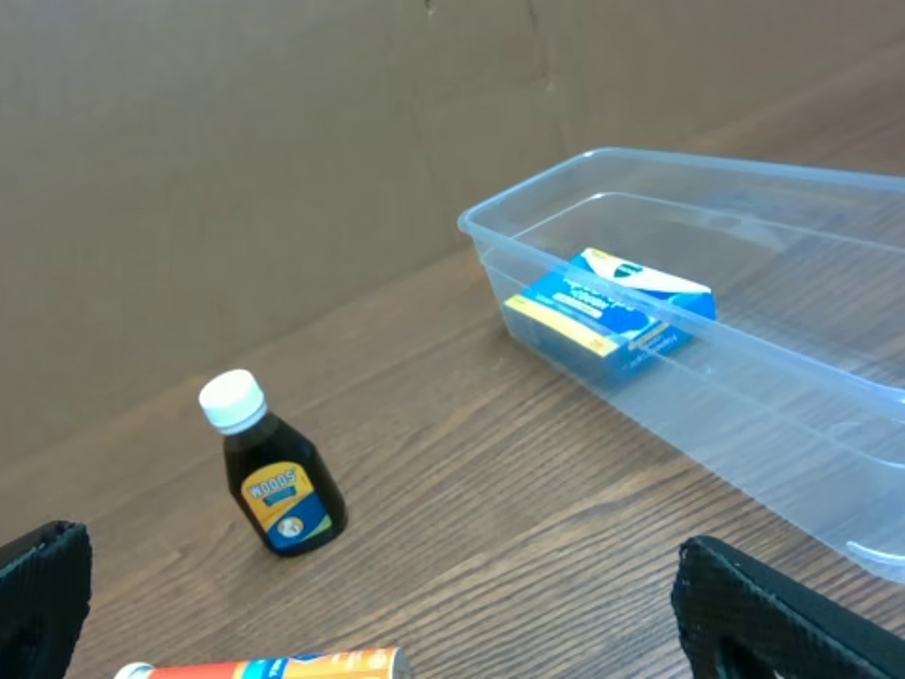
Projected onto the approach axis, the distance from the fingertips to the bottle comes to 18.7 centimeters.
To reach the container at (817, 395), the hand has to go right.
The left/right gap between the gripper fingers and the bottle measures 5.1 centimeters left.
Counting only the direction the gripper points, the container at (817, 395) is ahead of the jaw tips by 10.7 centimeters.
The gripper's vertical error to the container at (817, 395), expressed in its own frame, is 3.5 centimeters down.
